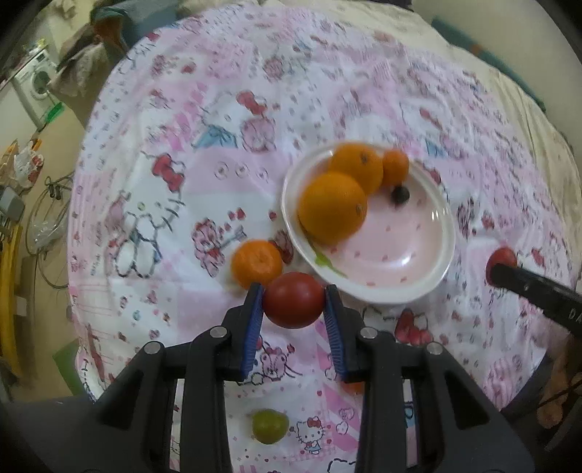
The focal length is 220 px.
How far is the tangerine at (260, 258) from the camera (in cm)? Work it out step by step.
Actual size ≈ 4.2 cm
Edge pixels: (235, 279), (275, 247)
Size in pixels = sqrt((275 - 235)^2 + (279 - 247)^2) = 51 px
Depth = focal length * actual size / size in pixels = 220 * 4.2 / 51 = 18.1 cm
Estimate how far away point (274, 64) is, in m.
0.336
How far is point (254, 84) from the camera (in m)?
0.304
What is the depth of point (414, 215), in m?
0.247
